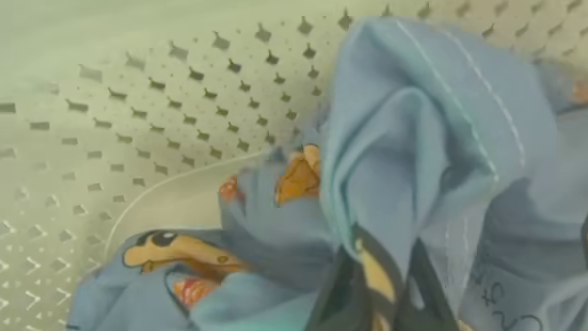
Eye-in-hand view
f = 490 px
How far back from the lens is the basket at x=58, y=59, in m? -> 0.133 meters from the camera.
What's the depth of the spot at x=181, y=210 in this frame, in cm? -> 22.7 centimeters, roughly.
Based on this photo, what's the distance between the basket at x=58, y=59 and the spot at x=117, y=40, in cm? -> Looks like 1.5 centimeters.
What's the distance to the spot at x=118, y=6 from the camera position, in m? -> Close to 0.118 meters.
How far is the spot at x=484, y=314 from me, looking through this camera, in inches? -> 5.6 inches.
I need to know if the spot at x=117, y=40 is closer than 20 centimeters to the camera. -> yes
